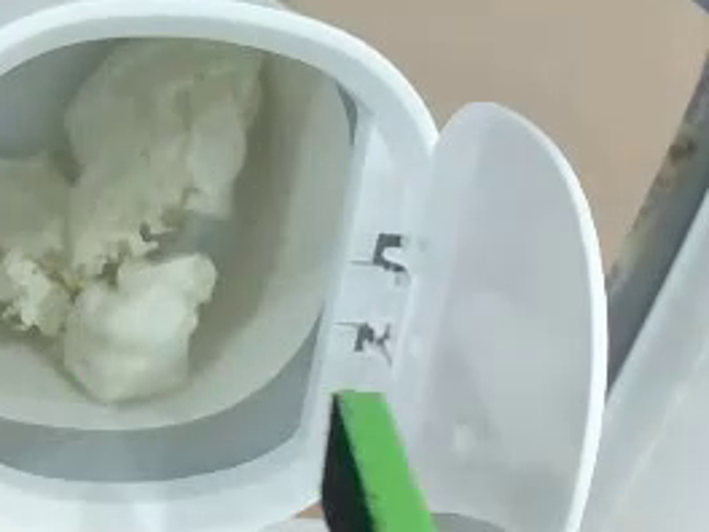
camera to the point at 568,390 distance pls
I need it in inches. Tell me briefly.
Relative to the camera, the point at 568,390 sits at a depth of 5.6in.
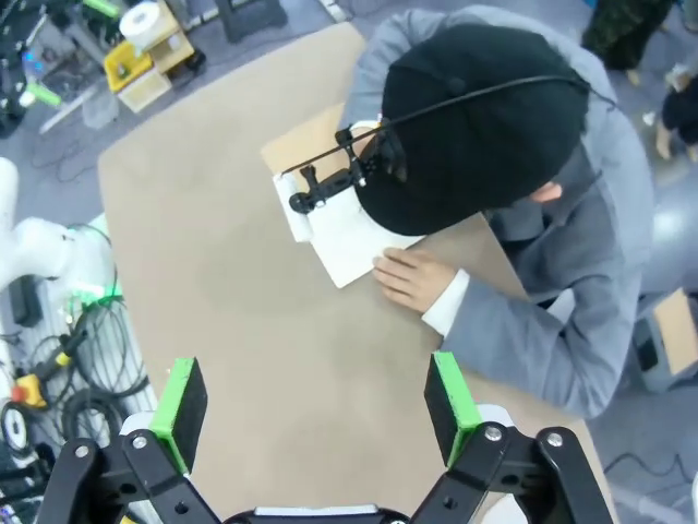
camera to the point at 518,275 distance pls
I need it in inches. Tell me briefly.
Relative to the camera, the point at 518,275 sits at a depth of 23.9in.
